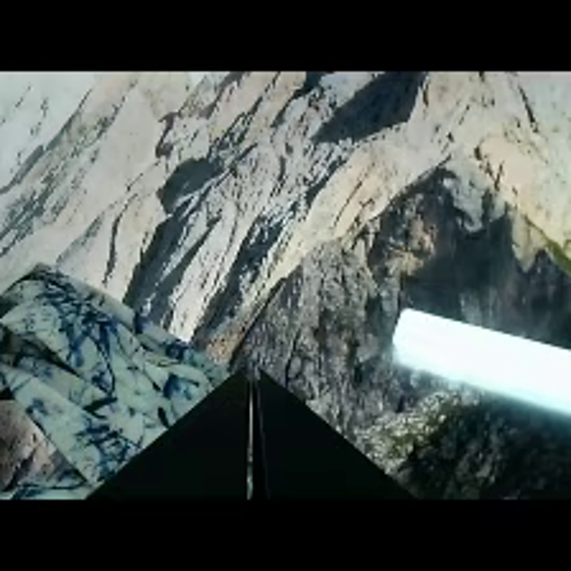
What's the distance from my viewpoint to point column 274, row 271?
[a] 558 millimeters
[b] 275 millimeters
a

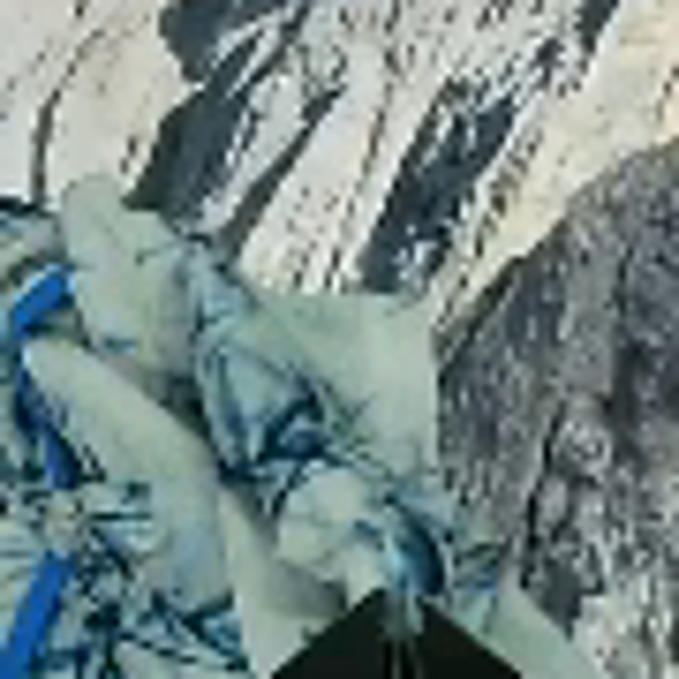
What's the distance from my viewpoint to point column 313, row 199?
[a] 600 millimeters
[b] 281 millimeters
a

